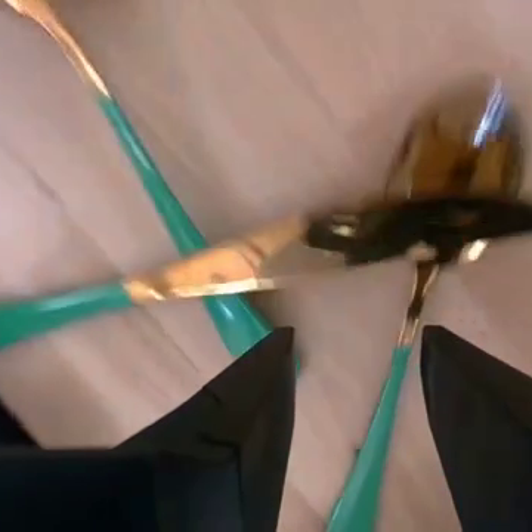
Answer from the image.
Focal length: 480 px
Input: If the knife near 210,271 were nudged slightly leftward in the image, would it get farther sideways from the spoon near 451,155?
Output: yes
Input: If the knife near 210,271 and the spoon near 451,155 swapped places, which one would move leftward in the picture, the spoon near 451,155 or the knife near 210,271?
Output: the spoon
